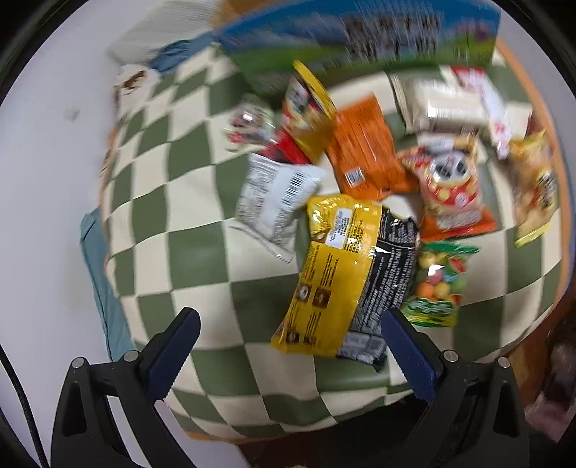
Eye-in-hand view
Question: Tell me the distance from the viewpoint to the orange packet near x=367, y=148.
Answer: approximately 17.7cm

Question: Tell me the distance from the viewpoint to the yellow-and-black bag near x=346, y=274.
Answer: approximately 18.5cm

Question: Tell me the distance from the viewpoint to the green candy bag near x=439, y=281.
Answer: approximately 16.1cm

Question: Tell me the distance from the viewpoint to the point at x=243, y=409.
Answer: approximately 20.7cm

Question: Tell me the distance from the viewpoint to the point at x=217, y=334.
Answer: approximately 21.3cm

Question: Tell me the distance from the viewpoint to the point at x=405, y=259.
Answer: approximately 17.3cm

